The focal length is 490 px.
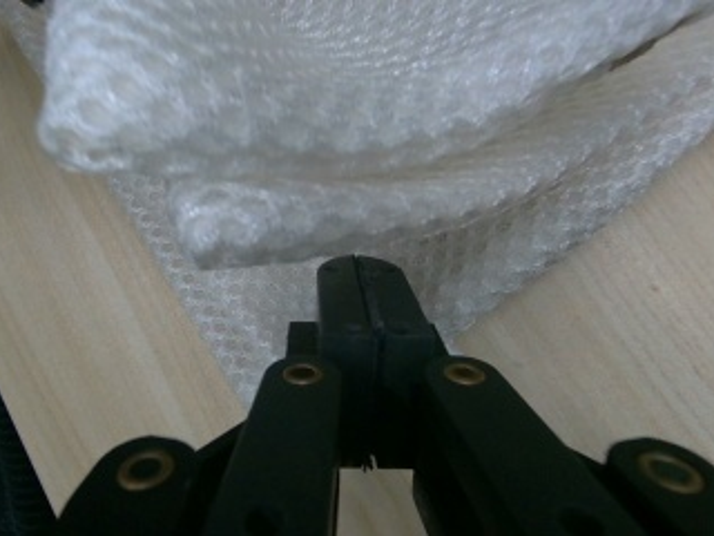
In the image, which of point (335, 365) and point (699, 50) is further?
point (699, 50)

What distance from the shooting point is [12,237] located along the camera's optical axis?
128 mm

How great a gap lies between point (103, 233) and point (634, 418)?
0.135 m

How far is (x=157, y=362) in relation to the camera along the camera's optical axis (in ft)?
0.393

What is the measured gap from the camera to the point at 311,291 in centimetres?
10.2

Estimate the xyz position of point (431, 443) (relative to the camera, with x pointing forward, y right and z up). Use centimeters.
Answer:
(6.4, 1.0, -2.3)

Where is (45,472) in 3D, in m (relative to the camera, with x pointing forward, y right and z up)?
(0.118, -0.081, -0.053)

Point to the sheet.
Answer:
(378,101)

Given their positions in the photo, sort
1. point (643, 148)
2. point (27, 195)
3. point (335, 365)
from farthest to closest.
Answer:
1. point (27, 195)
2. point (643, 148)
3. point (335, 365)

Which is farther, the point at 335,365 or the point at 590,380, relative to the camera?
the point at 590,380

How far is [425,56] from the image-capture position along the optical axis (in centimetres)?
10.2

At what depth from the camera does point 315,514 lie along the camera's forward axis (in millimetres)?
43

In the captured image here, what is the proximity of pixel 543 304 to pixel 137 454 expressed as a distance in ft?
0.297

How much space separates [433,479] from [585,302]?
65 millimetres

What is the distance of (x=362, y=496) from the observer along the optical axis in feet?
0.362

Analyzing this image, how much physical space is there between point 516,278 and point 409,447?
0.045 m

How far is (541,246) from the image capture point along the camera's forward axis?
10.0 centimetres

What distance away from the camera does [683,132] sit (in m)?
0.099
